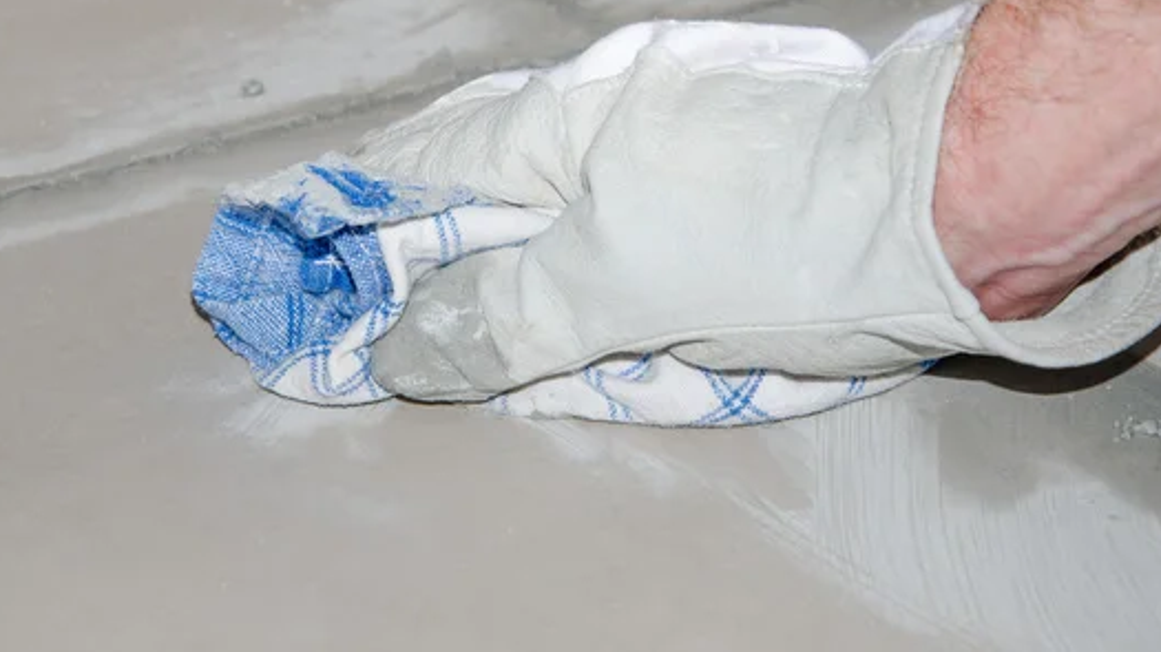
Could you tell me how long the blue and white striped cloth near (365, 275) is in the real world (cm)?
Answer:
22.0 centimeters
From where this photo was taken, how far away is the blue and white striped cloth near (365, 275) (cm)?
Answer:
75.6 centimeters
